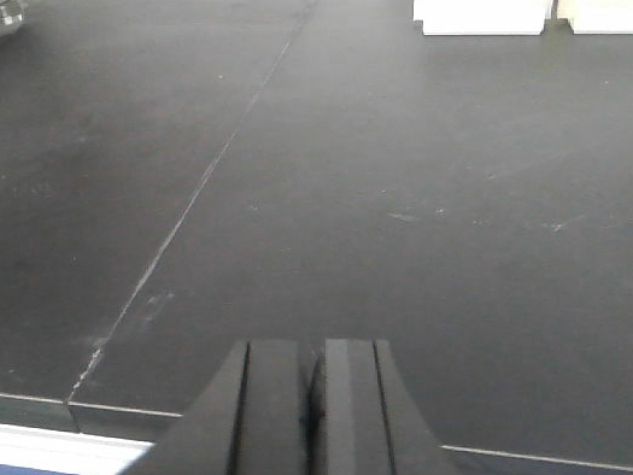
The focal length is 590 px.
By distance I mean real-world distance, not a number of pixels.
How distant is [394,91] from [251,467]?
506mm

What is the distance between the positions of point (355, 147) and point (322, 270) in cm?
15.0

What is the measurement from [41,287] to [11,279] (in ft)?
0.09

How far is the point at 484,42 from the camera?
2.103 feet

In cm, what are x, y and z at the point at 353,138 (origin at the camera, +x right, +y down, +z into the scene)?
(3.0, -8.0, 47.5)

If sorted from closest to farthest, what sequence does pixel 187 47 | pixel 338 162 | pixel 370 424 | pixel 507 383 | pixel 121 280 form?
pixel 370 424
pixel 507 383
pixel 121 280
pixel 338 162
pixel 187 47

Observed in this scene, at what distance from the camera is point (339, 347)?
10.6 cm

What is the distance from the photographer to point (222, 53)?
0.68m

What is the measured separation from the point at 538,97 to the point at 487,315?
0.29 meters

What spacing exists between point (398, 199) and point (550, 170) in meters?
0.11

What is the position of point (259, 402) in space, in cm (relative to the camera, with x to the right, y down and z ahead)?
(-0.9, 2.6, 9.4)

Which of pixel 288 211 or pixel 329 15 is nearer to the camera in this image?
pixel 288 211

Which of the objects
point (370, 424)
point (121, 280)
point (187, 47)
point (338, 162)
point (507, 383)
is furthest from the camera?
point (187, 47)

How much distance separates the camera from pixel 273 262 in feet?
1.16

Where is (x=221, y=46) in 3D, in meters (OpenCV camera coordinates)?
(-0.113, -0.227, 0.706)

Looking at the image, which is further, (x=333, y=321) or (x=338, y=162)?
(x=338, y=162)

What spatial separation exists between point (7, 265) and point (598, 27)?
61.2 cm

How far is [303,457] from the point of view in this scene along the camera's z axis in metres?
0.08

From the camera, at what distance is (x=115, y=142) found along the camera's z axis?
49.9 cm

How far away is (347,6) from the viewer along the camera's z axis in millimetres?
819

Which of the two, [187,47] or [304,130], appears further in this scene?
[187,47]

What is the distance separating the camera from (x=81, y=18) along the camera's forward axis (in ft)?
2.77

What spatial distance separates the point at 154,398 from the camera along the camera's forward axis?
279mm
